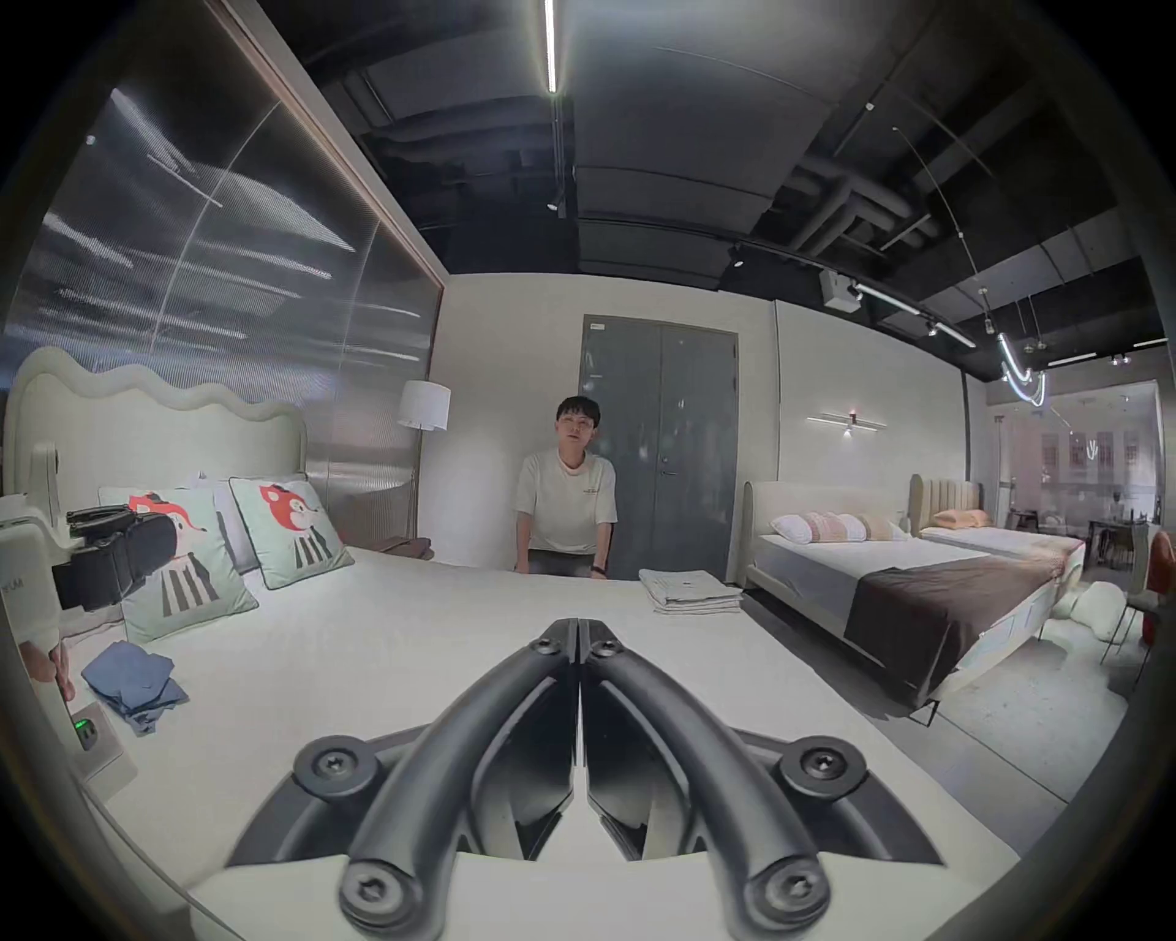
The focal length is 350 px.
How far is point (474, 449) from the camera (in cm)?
281.4
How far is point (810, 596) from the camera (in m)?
1.76
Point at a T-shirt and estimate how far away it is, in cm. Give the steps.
Position in the image: (565, 501)
Edge pixels: (516, 495), (615, 507)
Apparent span = √((615 - 516)² + (507 - 495)²) = 100 px
Physical span ≈ 43.6 cm
Distance from the camera = focal length × physical span / apparent span = 350 × 43.6 / 100 = 152.6 cm
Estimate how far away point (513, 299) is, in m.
2.87
